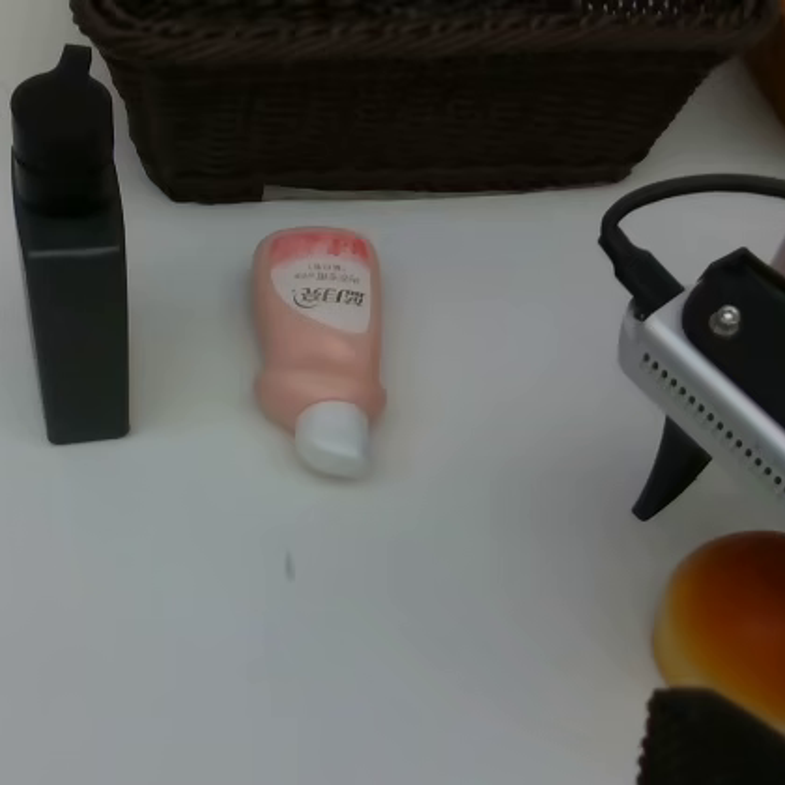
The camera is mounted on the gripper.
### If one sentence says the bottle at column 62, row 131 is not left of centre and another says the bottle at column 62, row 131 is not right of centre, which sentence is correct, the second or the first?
the second

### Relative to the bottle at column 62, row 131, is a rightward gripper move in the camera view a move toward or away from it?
away from

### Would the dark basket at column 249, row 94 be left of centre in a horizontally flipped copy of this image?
no

